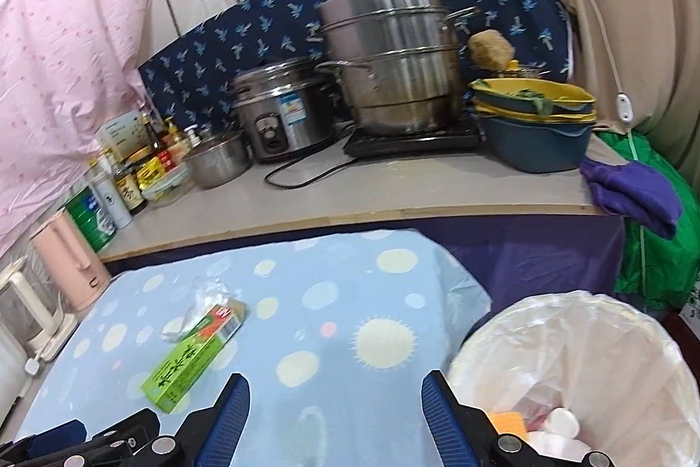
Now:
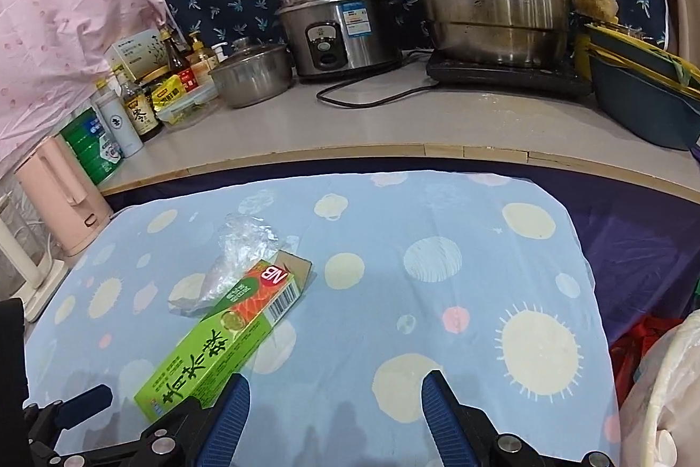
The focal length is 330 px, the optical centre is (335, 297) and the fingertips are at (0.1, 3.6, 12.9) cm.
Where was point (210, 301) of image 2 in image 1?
[187, 330]
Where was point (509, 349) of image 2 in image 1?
[361, 343]
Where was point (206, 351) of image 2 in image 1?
[184, 356]
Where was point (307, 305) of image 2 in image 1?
[244, 329]
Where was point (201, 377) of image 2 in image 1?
[181, 370]
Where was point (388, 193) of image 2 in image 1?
[302, 254]
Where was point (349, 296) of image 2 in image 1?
[269, 322]
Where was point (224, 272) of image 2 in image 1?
[195, 313]
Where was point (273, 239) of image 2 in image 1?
[226, 292]
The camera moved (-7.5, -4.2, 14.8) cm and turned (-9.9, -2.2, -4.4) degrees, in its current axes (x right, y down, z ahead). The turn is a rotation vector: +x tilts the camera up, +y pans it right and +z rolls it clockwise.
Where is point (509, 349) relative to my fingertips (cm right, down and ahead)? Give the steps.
Match in image 1: (361, 343)
Lens distortion: too large to triangulate
Depth ≈ 19.1 cm
Right of the camera ≈ 11.3 cm
Down from the camera ≈ 3.4 cm
Offset = (right, down, depth) - fingertips = (11.3, 3.4, 19.1) - (0.1, 3.6, 12.9) = (11.2, -0.2, 6.2) cm
Between the fingers? no
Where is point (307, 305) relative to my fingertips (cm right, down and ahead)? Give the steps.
Match in image 1: (244, 329)
Lens distortion: too large to triangulate
Depth ≈ 24.9 cm
Right of the camera = (x - centre x) × depth / focal length = (307 - 335) × 24.9 / 330 = -2.1 cm
Down from the camera = (y - centre y) × depth / focal length = (305 - 297) × 24.9 / 330 = 0.6 cm
Offset = (right, down, depth) - fingertips = (-2.1, 0.6, 24.9) - (0.1, 3.6, 12.9) = (-2.2, -3.0, 12.0) cm
Between the fingers? no
